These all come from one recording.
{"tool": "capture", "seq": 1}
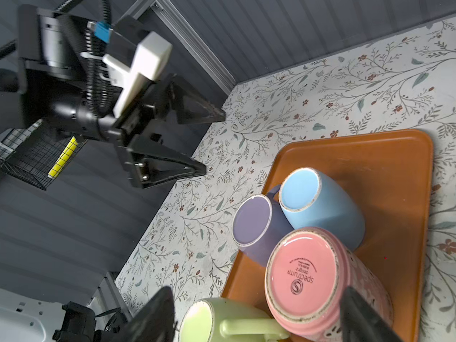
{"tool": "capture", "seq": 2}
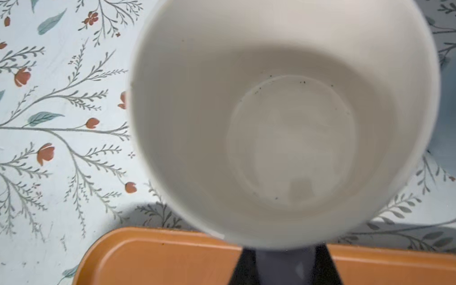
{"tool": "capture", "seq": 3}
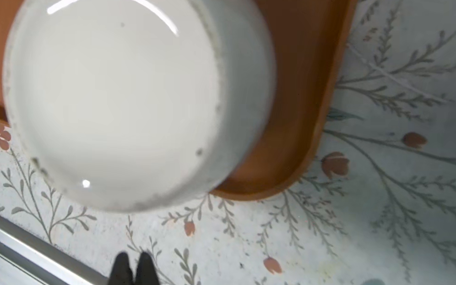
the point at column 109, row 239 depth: 18.5 centimetres
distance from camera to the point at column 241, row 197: 15.9 centimetres
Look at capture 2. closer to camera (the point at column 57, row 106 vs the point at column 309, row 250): The point at column 309, row 250
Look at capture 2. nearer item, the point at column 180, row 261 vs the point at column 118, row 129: The point at column 180, row 261
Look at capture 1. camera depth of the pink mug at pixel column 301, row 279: 20.9 centimetres
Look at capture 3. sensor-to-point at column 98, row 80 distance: 6.0 centimetres
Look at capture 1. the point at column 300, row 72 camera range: 62.5 centimetres
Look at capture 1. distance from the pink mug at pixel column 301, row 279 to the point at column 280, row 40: 64.4 centimetres
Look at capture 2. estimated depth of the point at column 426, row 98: 6.8 centimetres
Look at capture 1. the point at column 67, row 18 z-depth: 25.8 centimetres
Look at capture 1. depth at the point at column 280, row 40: 66.8 centimetres
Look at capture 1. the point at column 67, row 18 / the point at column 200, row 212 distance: 43.1 centimetres
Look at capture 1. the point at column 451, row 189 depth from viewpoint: 25.0 centimetres
